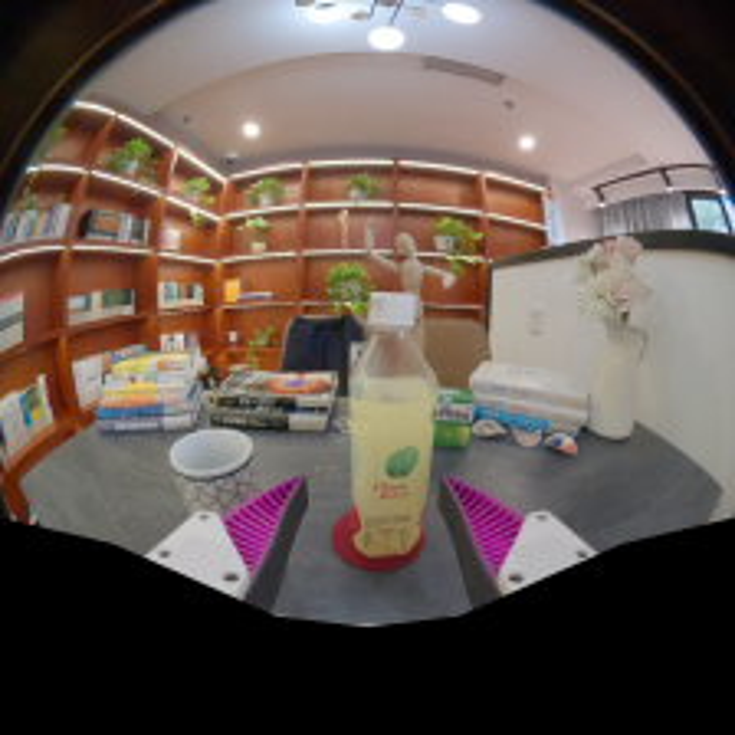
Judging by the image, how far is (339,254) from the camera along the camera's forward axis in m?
2.347

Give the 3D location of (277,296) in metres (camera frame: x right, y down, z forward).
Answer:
(-0.842, -0.631, 2.481)

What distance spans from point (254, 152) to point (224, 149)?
0.298m

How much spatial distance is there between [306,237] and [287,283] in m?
0.455

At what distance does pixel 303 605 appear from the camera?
15.2 centimetres

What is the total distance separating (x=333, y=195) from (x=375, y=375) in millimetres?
2611

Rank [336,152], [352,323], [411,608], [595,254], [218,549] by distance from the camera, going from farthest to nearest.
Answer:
1. [336,152]
2. [352,323]
3. [595,254]
4. [411,608]
5. [218,549]

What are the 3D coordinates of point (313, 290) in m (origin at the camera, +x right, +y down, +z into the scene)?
(-0.500, -0.674, 2.470)

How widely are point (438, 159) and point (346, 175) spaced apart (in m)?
0.857

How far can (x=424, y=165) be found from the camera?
2.045 metres

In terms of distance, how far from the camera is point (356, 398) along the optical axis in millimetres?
167

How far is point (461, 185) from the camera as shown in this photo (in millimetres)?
2210

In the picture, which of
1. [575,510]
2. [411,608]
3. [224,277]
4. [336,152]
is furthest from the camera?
[224,277]

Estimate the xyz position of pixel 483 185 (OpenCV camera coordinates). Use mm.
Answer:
(1043, -1643, 2069)

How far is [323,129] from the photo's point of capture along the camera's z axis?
66.90 inches

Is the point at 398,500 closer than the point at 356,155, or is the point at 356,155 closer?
the point at 398,500

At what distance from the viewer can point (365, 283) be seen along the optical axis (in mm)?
2249

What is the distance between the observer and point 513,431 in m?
0.435

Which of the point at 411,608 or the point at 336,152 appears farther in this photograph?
the point at 336,152

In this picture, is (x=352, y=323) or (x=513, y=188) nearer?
(x=352, y=323)

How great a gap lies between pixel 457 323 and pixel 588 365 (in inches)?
24.16

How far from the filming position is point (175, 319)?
1.993 meters

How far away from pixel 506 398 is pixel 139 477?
593 millimetres
